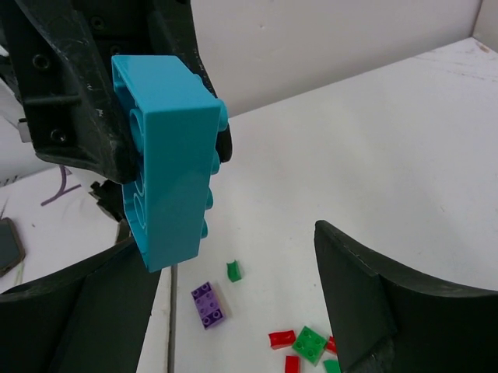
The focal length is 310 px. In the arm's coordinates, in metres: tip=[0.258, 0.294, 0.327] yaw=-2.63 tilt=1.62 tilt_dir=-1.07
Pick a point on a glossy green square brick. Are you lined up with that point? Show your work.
Glossy green square brick: pixel (310, 343)
Going straight down, the gripper lands at: (239, 228)
Error right in the picture ≈ 0.001 m
Error up in the picture ≈ 0.027 m (measured parallel to the ground, though from here the point appears below the landing spot)
Picture right, in the arm's axes = (cos(yaw), sin(yaw)) = (cos(-2.63), sin(-2.63)) = (-0.872, -0.490)
Picture up, in the arm's axes = (-sin(yaw), cos(yaw)) = (0.490, -0.872)
Move = error right × picture right + error up × picture up = 0.001 × (-0.872, -0.490) + 0.027 × (0.490, -0.872) = (0.012, -0.024) m
Target = tip + move = (0.258, 0.294) + (0.012, -0.024) = (0.270, 0.270) m
Distance to move = √(0.012² + (-0.024)²) = 0.027 m
Lined up (within 0.02 m)? 0.027 ≥ 0.02, so no
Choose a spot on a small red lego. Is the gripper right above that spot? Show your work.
Small red lego: pixel (281, 339)
Going straight down, the gripper lands at: (239, 228)
Error right in the picture ≈ -0.035 m (measured parallel to the ground, though from here the point appears right of the landing spot)
Error up in the picture ≈ 0.037 m (measured parallel to the ground, though from here the point appears below the landing spot)
Picture right, in the arm's axes = (cos(yaw), sin(yaw)) = (cos(-2.63), sin(-2.63)) = (-0.872, -0.490)
Picture up, in the arm's axes = (-sin(yaw), cos(yaw)) = (0.490, -0.872)
Move = error right × picture right + error up × picture up = -0.035 × (-0.872, -0.490) + 0.037 × (0.490, -0.872) = (0.049, -0.015) m
Target = tip + move = (0.258, 0.294) + (0.049, -0.015) = (0.307, 0.279) m
Distance to move = √(0.049² + (-0.015)²) = 0.051 m
Lined up (within 0.02 m)? 0.051 ≥ 0.02, so no
